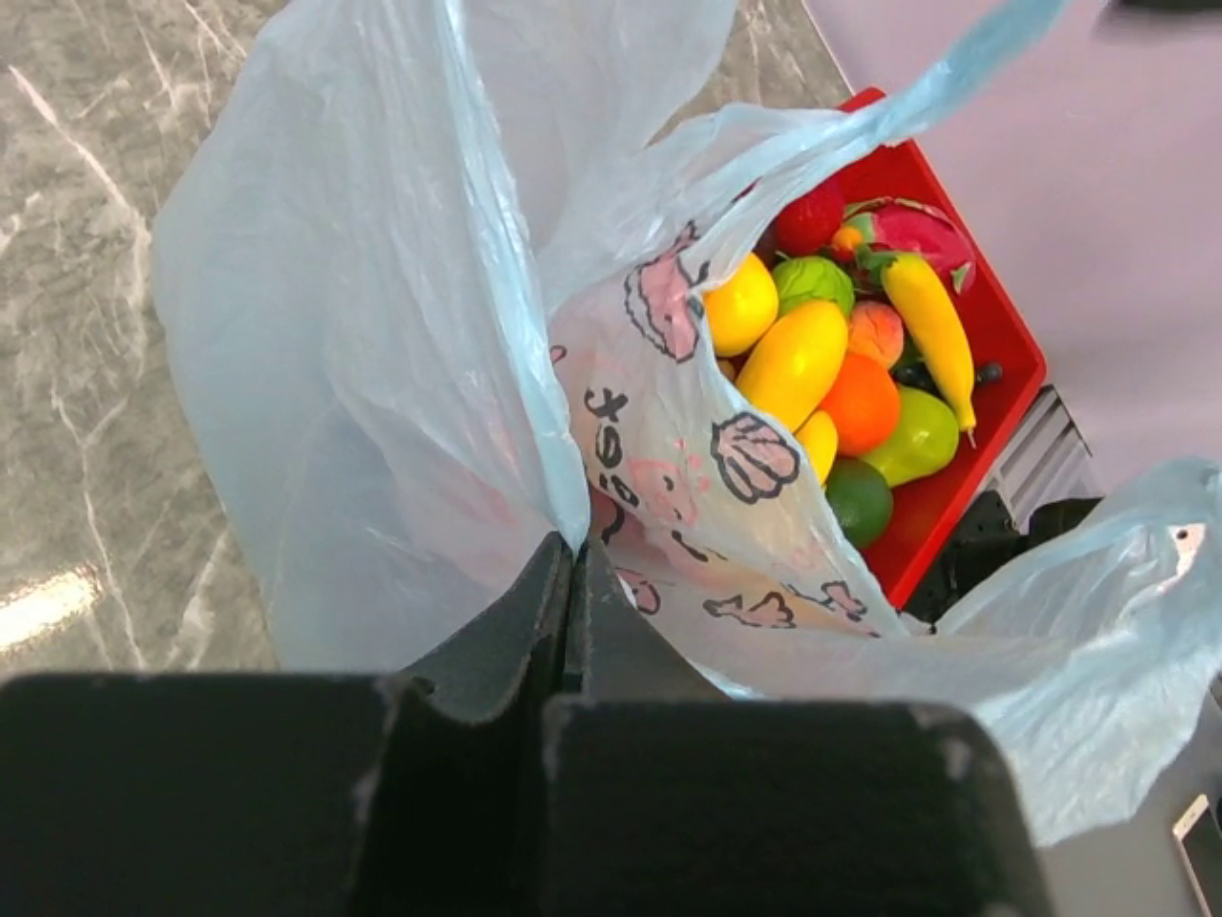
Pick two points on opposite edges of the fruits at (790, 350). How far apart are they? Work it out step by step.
Real span: about 5.7 cm
Edge pixels: (767, 333), (834, 383)
Span in the image = sqrt((834 - 767)^2 + (383 - 333)^2) = 84 px
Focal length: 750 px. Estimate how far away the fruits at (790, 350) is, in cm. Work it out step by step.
Distance from the camera = focal length * real span / span in the image = 750 * 5.7 / 84 = 50.9 cm
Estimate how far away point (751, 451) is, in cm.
27.8
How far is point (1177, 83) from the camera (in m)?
0.61
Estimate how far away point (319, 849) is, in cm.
3.0
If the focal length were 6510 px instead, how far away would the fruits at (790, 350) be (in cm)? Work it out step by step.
Distance from the camera = focal length * real span / span in the image = 6510 * 5.7 / 84 = 441.8 cm
